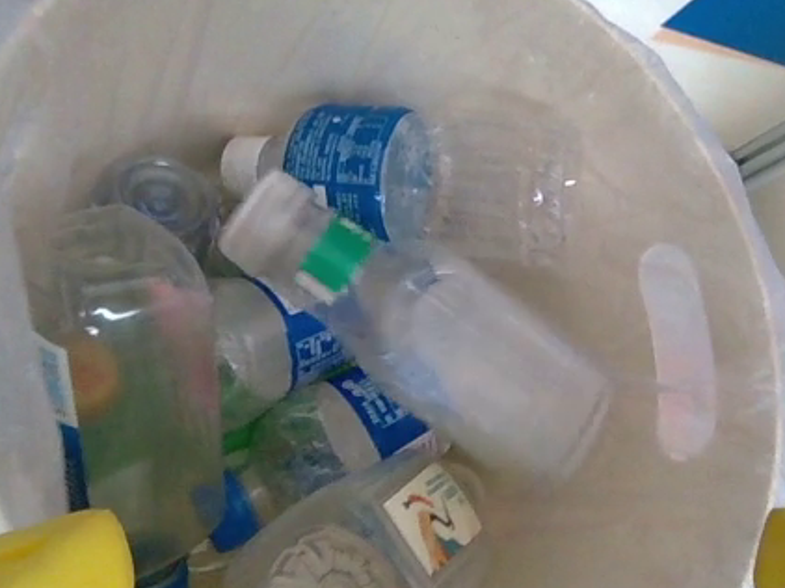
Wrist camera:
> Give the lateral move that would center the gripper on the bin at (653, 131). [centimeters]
right: 8.5 centimeters
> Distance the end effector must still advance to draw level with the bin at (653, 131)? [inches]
around 8.5 inches
